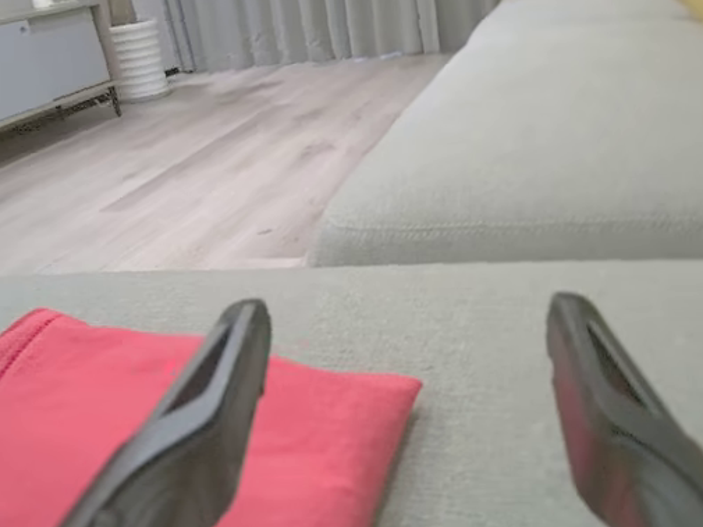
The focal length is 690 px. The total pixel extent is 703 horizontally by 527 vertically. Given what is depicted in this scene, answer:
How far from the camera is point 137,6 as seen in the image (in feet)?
12.352

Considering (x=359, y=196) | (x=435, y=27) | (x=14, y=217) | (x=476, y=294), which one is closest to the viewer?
(x=476, y=294)

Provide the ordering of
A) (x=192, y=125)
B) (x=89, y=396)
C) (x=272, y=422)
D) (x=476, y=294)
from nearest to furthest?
1. (x=272, y=422)
2. (x=89, y=396)
3. (x=476, y=294)
4. (x=192, y=125)

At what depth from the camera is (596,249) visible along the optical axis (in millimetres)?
575

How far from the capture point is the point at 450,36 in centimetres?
361.4

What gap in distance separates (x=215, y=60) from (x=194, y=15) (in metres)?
0.265

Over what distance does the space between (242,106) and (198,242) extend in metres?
1.547

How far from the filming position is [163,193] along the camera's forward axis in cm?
197.8

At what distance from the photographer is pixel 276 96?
3095 mm

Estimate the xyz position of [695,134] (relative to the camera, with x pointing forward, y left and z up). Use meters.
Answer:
(0.670, -0.348, 0.131)

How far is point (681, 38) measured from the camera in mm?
1137

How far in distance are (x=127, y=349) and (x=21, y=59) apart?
2685 mm

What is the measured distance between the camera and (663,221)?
56.0 cm

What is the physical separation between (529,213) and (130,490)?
563 millimetres

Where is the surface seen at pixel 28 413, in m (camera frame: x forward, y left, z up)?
(0.292, 0.133, -0.062)

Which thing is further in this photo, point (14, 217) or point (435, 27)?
point (435, 27)

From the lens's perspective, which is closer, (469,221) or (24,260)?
(469,221)

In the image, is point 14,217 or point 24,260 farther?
point 14,217

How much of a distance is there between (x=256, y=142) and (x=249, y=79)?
139.0 centimetres

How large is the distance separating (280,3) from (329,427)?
387.7 cm

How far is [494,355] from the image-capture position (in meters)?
0.331

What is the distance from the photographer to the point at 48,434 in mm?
274

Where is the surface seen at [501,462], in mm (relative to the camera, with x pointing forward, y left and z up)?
(263, -58, -77)
